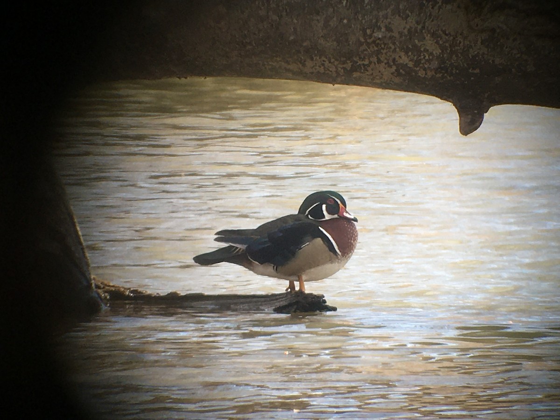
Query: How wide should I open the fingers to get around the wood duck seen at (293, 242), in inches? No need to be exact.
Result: About 7in across.
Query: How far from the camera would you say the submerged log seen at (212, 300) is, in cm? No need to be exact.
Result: Somewhere near 242cm.
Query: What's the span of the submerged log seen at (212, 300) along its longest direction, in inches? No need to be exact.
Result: I make the submerged log seen at (212, 300) about 22in.
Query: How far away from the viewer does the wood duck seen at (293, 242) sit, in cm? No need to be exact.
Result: Around 235cm.
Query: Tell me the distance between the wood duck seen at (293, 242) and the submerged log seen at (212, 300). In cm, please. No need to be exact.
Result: Best guess: 24cm.
